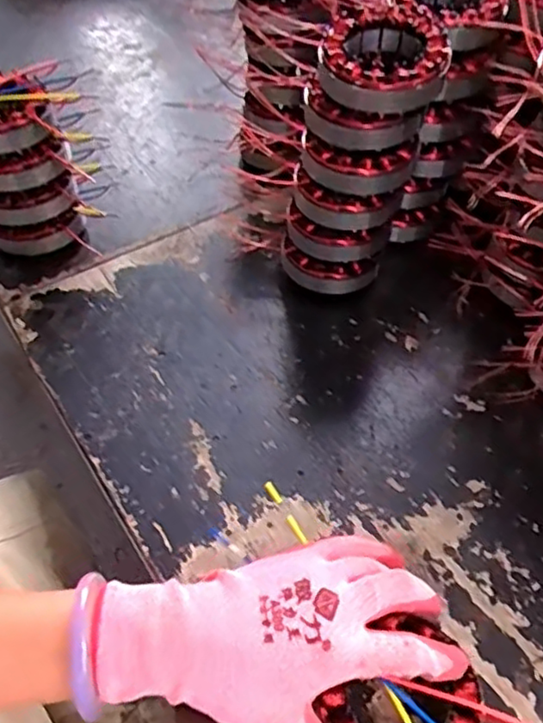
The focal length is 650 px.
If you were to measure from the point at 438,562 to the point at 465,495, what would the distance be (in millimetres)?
56

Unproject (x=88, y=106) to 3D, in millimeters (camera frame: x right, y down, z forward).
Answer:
(-159, -221, 580)

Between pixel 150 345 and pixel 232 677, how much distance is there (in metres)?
0.30

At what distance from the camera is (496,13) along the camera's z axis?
1.608ft

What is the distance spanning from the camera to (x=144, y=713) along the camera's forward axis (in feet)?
1.65

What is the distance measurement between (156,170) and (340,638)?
1.805 ft

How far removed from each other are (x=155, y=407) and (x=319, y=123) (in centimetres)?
24.2

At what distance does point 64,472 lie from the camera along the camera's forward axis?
1177mm

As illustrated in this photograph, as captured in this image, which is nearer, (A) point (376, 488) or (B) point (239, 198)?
(A) point (376, 488)

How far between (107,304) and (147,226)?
0.376 feet

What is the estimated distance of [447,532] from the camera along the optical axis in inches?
16.71

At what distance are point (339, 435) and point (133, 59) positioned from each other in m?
0.64

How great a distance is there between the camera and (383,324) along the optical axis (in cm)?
54.8

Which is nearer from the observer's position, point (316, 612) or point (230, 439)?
point (316, 612)

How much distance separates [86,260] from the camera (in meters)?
0.60

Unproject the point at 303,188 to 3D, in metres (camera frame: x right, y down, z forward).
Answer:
(0.025, -0.134, 0.517)

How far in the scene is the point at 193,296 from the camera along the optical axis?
576 millimetres

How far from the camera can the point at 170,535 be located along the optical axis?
422mm

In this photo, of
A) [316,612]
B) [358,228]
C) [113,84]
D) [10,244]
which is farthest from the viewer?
[113,84]

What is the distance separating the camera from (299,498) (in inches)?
17.43

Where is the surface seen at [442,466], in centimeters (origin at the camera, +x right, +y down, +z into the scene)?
(12.4, 7.6, 46.2)

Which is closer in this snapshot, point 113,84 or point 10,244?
point 10,244

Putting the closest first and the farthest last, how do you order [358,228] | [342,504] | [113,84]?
[342,504] → [358,228] → [113,84]
